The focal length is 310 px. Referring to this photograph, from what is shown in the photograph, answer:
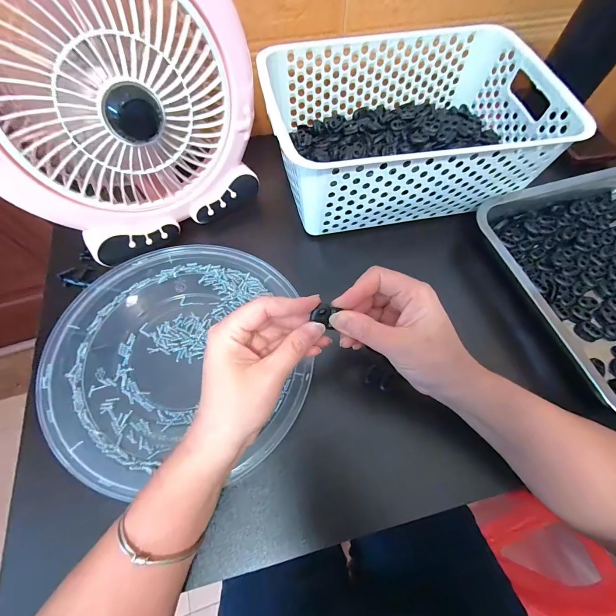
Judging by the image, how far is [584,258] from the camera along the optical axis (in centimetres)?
37.5

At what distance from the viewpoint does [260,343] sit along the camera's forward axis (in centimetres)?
24.0

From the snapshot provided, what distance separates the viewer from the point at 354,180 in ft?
0.976

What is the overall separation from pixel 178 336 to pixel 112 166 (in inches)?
6.57

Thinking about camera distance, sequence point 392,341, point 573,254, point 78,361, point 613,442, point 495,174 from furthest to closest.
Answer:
point 573,254 → point 495,174 → point 78,361 → point 613,442 → point 392,341

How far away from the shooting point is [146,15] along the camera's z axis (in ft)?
0.784

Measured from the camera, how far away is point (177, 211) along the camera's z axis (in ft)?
1.159

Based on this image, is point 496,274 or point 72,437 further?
point 496,274

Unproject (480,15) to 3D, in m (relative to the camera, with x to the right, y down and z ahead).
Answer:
(0.251, -0.426, 0.450)

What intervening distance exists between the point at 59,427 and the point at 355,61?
0.516m

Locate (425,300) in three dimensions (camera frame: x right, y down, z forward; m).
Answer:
(0.086, -0.006, 0.225)

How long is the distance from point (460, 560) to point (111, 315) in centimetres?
46.9

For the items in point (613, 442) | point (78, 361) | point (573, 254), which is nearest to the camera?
point (613, 442)

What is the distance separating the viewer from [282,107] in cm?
42.1

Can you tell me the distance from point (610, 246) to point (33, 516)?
2.163 feet

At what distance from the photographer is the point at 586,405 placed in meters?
0.311

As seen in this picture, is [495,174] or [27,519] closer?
[27,519]

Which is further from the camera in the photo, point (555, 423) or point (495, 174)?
point (495, 174)

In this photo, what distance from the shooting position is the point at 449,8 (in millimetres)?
430

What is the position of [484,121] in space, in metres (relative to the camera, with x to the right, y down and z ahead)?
(0.253, -0.268, 0.443)

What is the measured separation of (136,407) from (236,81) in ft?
1.070

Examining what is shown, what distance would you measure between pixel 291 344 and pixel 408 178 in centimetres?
21.1

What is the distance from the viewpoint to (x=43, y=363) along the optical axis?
11.02 inches
